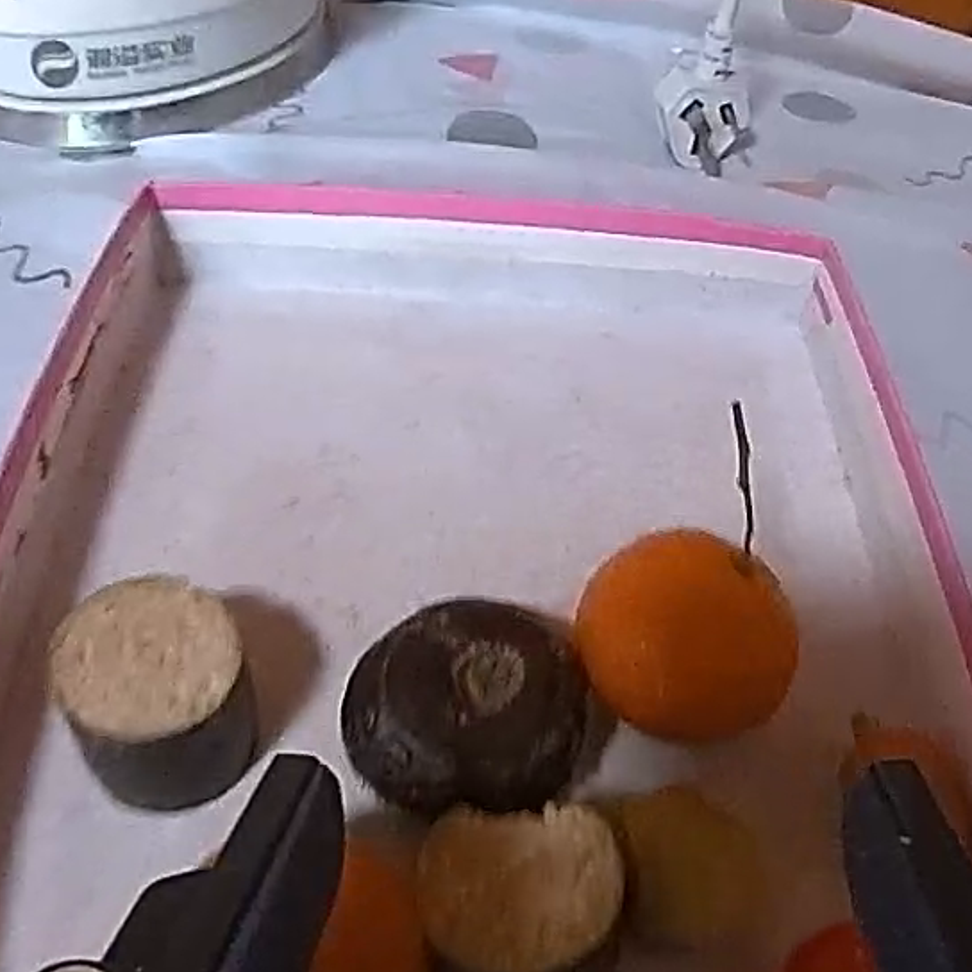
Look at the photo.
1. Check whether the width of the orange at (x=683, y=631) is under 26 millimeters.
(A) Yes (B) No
(B)
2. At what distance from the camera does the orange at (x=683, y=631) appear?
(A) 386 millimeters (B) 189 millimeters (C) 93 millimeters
(B)
